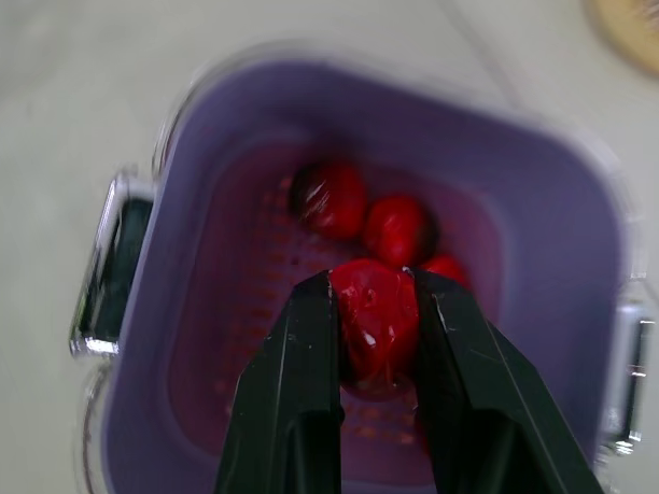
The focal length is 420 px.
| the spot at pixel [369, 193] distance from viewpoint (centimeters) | 16.9 |
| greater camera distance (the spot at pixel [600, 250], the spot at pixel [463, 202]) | spot at pixel [463, 202] |
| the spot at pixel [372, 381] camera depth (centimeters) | 7.7 |
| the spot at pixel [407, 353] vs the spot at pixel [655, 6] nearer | spot at pixel [407, 353] |
